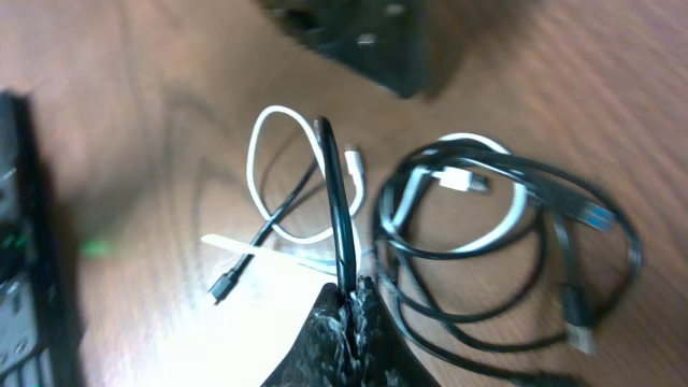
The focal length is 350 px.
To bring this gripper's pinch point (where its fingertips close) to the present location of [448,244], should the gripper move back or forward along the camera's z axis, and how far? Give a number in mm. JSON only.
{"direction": "forward", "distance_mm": 126}

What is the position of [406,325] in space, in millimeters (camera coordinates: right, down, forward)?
(41, 83, 216)

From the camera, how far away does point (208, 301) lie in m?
0.262

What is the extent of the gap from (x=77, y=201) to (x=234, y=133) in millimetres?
178

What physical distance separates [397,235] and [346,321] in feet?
0.522

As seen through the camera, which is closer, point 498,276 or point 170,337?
point 498,276

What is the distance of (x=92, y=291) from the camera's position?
29.9cm

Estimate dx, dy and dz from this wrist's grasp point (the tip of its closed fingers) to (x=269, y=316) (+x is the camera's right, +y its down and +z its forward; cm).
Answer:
(-5.0, 5.3, 15.0)

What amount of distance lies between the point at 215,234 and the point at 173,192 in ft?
0.200

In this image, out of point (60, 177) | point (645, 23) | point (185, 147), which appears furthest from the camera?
point (60, 177)

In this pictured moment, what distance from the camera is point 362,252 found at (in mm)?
236

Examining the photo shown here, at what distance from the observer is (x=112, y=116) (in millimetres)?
349

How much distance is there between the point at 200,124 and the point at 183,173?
0.154ft

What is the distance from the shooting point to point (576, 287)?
19.2cm

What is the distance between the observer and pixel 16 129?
1.200 feet

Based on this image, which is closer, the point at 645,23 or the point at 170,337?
the point at 645,23

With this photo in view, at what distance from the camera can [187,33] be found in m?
0.347

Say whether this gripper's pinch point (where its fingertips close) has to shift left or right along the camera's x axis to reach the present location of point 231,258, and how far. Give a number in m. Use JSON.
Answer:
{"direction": "left", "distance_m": 0.083}

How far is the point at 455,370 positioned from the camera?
0.661 ft

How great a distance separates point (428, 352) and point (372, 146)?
0.140 m

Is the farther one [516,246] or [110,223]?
[110,223]

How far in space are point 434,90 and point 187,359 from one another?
0.267 m

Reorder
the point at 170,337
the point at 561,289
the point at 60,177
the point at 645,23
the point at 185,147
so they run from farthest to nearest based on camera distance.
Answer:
the point at 60,177
the point at 185,147
the point at 170,337
the point at 645,23
the point at 561,289

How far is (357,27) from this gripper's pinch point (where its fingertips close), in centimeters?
13.8

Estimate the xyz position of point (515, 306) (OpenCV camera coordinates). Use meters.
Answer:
(0.101, 0.067, 0.201)

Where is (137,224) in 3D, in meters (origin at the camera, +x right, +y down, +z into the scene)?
(-0.178, 0.028, 0.303)

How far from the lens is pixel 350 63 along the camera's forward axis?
181mm
